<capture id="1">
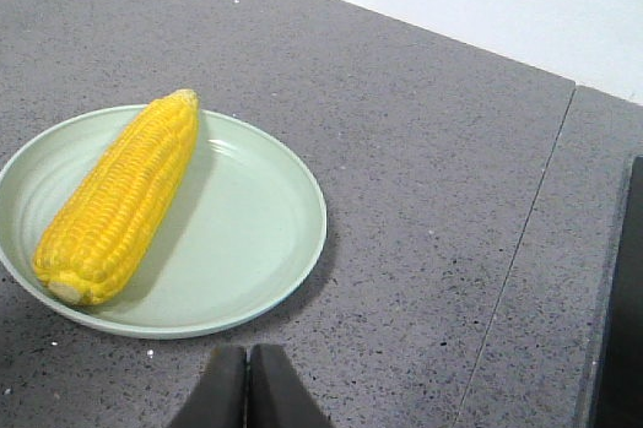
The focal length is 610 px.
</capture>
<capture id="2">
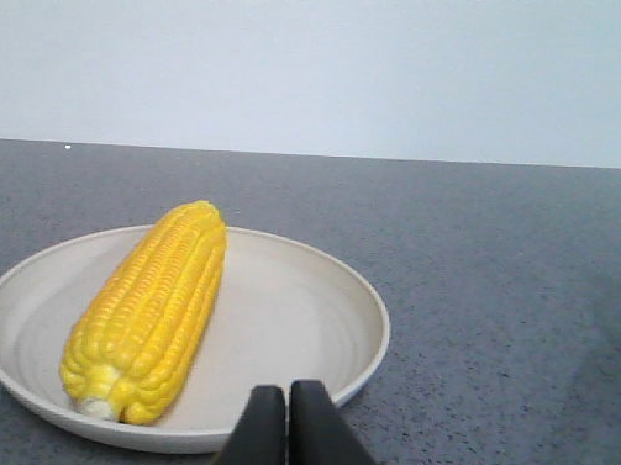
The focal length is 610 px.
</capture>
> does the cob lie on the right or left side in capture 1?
left
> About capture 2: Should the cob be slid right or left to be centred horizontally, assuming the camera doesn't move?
right
